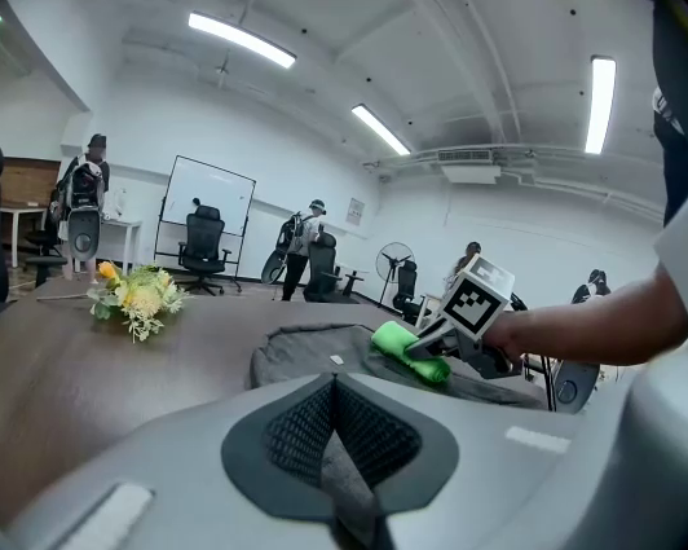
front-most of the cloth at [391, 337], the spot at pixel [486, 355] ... the spot at pixel [486, 355]
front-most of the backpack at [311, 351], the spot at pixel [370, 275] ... the backpack at [311, 351]
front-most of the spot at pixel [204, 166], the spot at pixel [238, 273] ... the spot at pixel [204, 166]
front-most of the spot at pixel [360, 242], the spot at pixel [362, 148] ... the spot at pixel [362, 148]
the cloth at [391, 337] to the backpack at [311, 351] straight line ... 0.15 metres
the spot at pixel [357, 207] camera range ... 4.33 metres
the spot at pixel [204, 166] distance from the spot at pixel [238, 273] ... 1.75 metres
